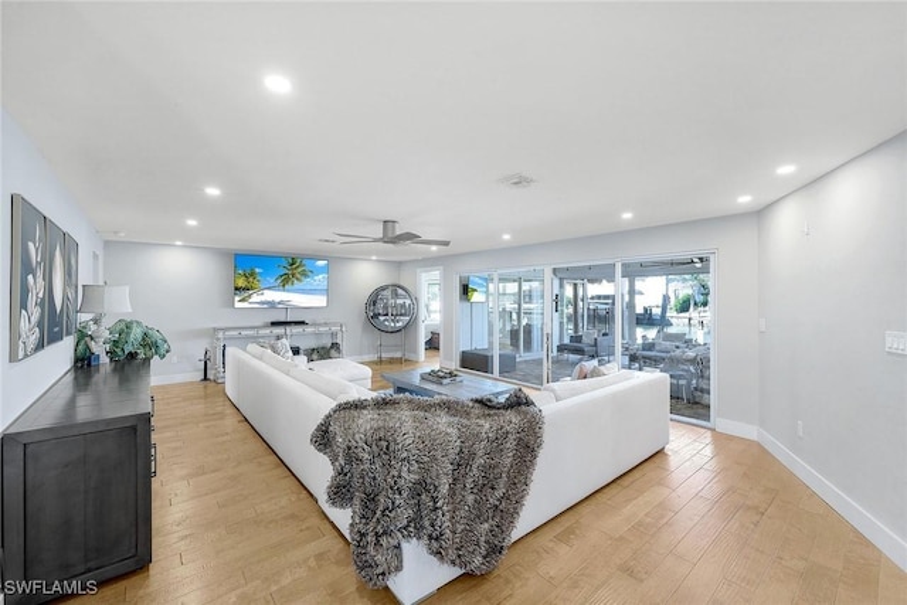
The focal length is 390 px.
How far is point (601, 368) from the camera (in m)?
3.285
